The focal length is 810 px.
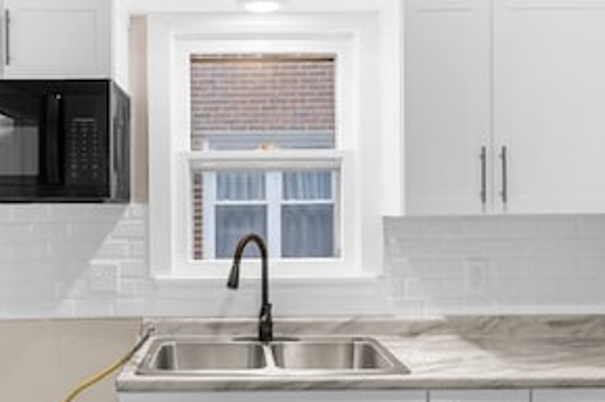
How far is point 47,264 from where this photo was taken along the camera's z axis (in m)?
2.98

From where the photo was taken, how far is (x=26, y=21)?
2.69 m

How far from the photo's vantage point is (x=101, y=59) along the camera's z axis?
2.70m

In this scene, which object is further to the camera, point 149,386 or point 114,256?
point 114,256

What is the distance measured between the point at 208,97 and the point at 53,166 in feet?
2.92

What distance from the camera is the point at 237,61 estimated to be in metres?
3.19

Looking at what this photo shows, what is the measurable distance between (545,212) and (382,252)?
2.03 feet

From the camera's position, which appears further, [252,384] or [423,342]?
[423,342]

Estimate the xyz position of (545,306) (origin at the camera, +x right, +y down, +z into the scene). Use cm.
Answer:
(90, 40, 312)

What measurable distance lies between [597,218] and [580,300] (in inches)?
12.2

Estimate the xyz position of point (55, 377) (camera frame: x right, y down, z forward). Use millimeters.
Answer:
(-927, 663, 2943)

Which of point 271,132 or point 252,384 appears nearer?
point 252,384

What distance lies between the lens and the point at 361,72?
314 cm

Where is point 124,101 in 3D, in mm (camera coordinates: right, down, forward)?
(-630, -349, 2835)

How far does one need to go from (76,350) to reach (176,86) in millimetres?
1075

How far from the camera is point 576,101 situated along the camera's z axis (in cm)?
279

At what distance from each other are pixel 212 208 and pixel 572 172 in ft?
4.25

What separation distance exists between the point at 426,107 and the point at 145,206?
109 centimetres

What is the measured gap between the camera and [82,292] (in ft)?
9.77

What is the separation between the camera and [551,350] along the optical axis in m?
2.83

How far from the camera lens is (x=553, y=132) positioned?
2779mm
